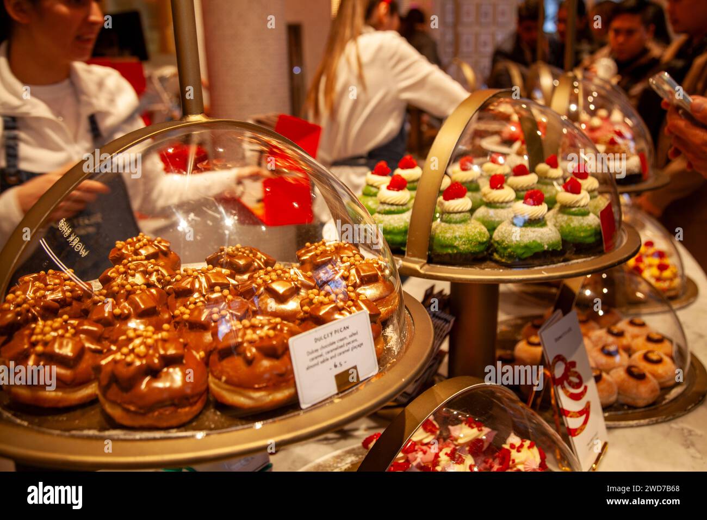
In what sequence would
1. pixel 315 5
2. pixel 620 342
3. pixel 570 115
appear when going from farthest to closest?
pixel 315 5
pixel 570 115
pixel 620 342

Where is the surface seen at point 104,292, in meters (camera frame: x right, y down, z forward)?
(-0.53, 0.07, 1.24)

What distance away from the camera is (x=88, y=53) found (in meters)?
2.46

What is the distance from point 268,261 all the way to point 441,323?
2.38 feet

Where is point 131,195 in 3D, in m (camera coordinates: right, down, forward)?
(-0.64, -0.19, 1.71)

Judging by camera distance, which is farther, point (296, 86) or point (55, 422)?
point (296, 86)

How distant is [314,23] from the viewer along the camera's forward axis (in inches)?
304

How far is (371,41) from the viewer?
3.08 meters

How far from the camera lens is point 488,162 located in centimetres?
212

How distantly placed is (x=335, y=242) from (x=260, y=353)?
1.42 ft

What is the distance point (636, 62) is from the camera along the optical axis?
4.73 metres

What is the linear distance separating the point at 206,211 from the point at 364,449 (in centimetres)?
86

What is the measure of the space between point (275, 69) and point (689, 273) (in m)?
3.00

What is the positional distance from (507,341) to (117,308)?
1.73 metres

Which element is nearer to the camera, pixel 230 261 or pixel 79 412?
pixel 79 412

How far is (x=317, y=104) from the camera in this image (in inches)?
126

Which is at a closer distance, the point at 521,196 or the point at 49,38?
the point at 521,196

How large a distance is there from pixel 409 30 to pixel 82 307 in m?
6.86

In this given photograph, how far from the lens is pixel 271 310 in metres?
1.16

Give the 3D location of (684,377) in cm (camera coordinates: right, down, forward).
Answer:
(125, 44, 222)

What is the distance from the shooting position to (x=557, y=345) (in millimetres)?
1778

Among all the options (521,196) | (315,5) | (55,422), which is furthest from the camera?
(315,5)

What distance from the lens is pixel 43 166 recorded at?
7.87 feet
